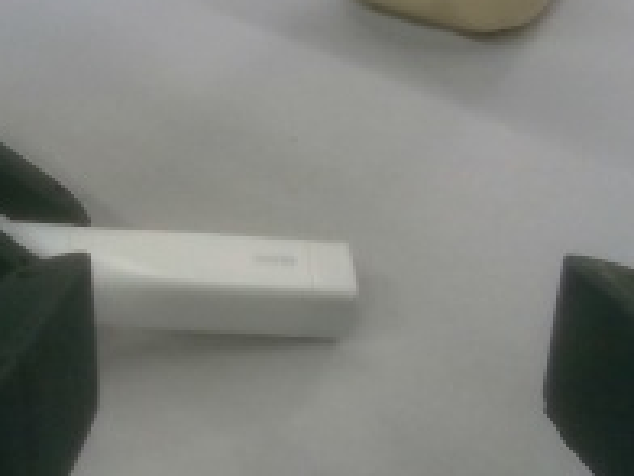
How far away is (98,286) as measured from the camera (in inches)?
6.61

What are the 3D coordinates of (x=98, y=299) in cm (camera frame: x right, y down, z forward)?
(-5.4, 1.5, 16.9)

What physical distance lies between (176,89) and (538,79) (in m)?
0.133

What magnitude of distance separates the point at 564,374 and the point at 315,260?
0.093 metres

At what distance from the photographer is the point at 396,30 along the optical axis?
286 mm

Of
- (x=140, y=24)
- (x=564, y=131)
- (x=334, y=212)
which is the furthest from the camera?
(x=140, y=24)

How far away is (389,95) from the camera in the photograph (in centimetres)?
25.9

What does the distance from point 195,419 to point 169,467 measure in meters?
0.014

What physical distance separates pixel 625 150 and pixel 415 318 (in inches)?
3.91

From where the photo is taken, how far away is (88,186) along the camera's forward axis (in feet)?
0.752

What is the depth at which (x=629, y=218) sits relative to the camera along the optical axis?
0.217 m

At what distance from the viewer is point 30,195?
174 mm

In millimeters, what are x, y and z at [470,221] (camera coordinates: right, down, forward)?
(46, -5, 217)

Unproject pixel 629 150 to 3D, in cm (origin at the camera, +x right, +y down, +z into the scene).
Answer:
(10.1, -2.8, 23.8)

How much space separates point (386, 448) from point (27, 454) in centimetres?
11.1

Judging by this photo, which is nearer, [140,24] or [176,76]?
[176,76]

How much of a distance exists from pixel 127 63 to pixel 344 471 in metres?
0.185

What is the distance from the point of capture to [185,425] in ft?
0.565

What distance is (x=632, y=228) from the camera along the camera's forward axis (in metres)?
0.215

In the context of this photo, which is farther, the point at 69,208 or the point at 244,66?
the point at 244,66

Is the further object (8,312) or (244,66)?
(244,66)

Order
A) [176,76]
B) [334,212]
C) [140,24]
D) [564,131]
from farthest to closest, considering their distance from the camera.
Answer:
[140,24] → [176,76] → [564,131] → [334,212]

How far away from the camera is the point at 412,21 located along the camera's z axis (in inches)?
11.43
